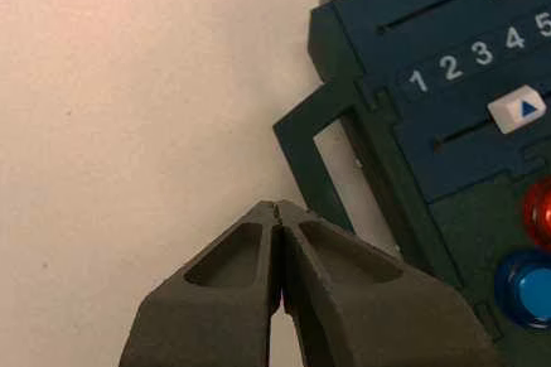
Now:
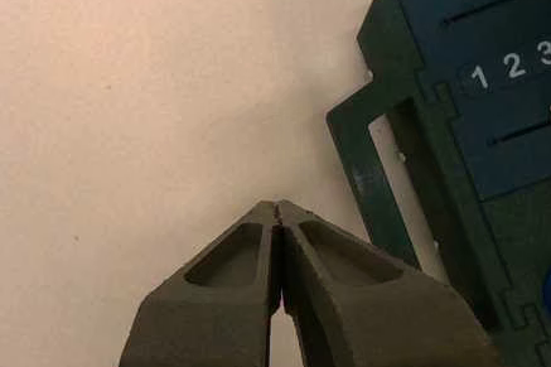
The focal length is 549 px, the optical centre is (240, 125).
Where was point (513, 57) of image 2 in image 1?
[449, 59]
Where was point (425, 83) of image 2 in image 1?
[365, 91]
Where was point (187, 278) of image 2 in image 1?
on the gripper
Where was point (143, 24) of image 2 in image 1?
[99, 49]
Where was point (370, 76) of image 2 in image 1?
[324, 86]
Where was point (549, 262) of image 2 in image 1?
[498, 259]
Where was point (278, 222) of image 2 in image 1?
on the gripper
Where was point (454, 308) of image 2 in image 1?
on the gripper
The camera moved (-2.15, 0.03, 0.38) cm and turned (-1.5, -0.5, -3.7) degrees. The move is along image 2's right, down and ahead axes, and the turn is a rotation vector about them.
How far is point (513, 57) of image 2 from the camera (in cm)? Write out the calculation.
Same point in image 1: (449, 59)
Lens distortion: small
Without the rotation = (449, 59) rotated by (1.5, 0.5, 3.7) degrees = (459, 58)
Parallax in x = 459 - 513 = -54 px
Pixels from centre = 459 - 240 = 219 px
Depth = (focal length * move right - pixels from centre * move ahead) / parallax = (549 * (-2.15) - 219 * 0.38) / (-54) = (-1180.35 - 83.22) / (-54) = -1263.57 / (-54) = 23.4 cm
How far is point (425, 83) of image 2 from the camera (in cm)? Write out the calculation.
Same point in image 1: (365, 91)
Lens distortion: small
Without the rotation = (365, 91) rotated by (1.5, 0.5, 3.7) degrees = (373, 85)
Parallax in x = 373 - 425 = -52 px
Pixels from centre = 373 - 240 = 133 px
Depth = (focal length * move right - pixels from centre * move ahead) / parallax = (549 * (-2.15) - 133 * 0.38) / (-52) = (-1180.35 - 50.54) / (-52) = -1230.89 / (-52) = 23.7 cm
